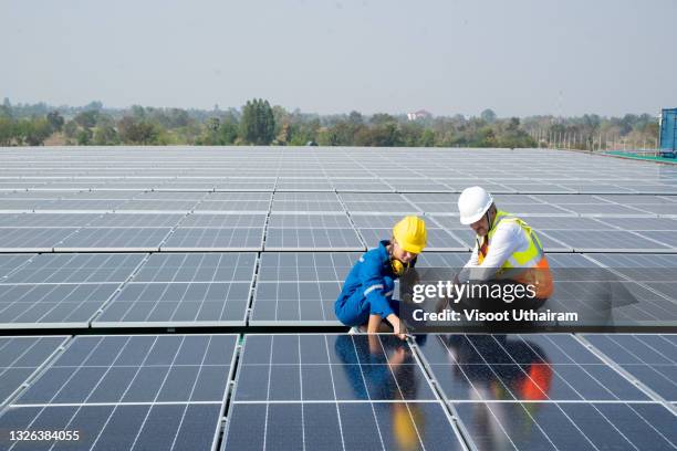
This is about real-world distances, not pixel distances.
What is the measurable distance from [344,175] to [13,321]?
59.8ft

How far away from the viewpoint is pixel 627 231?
13.8 m

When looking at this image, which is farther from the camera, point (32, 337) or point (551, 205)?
point (551, 205)

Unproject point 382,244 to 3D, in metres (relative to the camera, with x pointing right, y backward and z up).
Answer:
(0.49, -7.25, -0.22)

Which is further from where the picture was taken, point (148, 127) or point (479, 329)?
point (148, 127)

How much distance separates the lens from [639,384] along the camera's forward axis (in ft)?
19.5

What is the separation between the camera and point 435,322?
296 inches

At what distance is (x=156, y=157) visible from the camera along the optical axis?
110 ft

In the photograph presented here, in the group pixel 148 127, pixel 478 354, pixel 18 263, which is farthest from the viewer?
pixel 148 127

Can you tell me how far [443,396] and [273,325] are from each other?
8.40ft

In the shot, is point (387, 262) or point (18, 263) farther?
point (18, 263)

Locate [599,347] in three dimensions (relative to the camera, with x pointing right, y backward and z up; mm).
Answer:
(2770, -6820, -1300)

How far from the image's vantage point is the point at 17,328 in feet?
24.3

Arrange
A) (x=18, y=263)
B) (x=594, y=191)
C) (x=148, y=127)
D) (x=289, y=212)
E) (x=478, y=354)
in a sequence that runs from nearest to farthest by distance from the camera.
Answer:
(x=478, y=354)
(x=18, y=263)
(x=289, y=212)
(x=594, y=191)
(x=148, y=127)

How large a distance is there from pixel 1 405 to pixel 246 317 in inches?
116

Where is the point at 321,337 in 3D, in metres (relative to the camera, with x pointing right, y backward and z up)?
(-0.19, -7.00, -1.23)

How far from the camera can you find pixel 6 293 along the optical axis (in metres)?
8.71

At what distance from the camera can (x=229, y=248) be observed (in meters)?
11.5

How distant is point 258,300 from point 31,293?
10.3ft

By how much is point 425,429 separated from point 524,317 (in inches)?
118

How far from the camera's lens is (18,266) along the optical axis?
1020cm

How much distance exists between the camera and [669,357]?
6605mm

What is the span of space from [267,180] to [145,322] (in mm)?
15514
